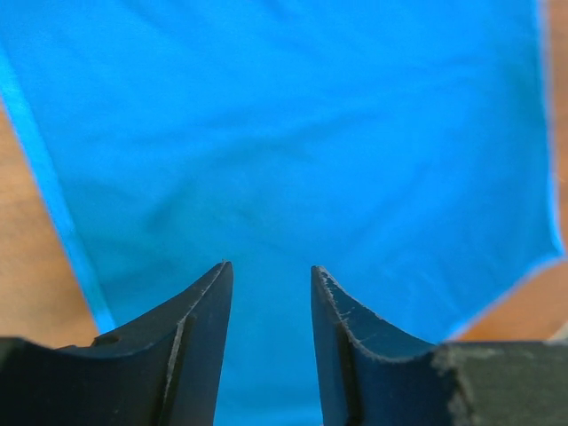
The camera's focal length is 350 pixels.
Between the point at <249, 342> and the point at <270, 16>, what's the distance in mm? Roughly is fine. 215 millimetres
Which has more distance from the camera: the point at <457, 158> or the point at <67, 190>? The point at <457, 158>
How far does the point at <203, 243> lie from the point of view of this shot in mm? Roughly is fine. 213 millimetres
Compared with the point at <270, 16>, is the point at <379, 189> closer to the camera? Nope
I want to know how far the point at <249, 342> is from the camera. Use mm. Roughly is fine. 235 millimetres
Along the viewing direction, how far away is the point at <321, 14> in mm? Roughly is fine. 238 millimetres
